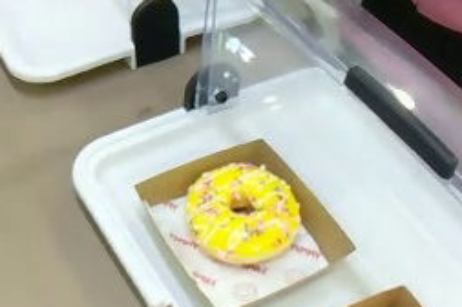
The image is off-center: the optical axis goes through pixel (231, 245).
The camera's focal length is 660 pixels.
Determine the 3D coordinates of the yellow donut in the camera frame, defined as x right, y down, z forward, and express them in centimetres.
0.7, -3.1, 54.8
